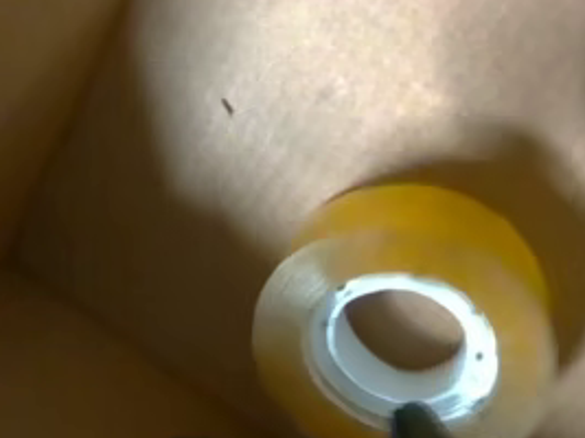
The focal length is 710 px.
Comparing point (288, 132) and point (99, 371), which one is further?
point (99, 371)

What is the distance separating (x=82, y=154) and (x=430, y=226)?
7.7 cm

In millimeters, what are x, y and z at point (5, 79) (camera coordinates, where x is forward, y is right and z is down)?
(115, -46, -23)

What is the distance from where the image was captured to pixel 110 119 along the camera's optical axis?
14.8 centimetres

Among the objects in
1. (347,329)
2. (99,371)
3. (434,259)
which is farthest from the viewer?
(99,371)

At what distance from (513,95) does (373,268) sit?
0.128 feet

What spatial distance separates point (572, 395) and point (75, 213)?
4.49 inches

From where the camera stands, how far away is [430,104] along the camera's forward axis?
12.9cm

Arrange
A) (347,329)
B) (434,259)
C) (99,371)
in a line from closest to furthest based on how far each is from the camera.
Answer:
(434,259), (347,329), (99,371)

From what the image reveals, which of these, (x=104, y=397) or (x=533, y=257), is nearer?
(x=533, y=257)

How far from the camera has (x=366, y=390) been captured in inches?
5.48

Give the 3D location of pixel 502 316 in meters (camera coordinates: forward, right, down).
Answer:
(0.121, 0.036, 0.017)

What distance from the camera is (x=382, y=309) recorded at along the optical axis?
14.4cm

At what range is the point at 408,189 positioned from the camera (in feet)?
0.438

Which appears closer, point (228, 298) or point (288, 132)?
point (288, 132)

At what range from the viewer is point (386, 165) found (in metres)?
0.136

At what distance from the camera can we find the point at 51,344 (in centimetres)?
16.3

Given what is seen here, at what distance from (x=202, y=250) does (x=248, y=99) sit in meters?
0.037

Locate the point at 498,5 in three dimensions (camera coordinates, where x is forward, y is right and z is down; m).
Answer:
(0.119, 0.034, -0.036)

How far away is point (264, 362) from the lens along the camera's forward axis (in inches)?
5.55

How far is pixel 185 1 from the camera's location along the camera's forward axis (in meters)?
0.133

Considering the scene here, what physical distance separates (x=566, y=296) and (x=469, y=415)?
0.098 ft
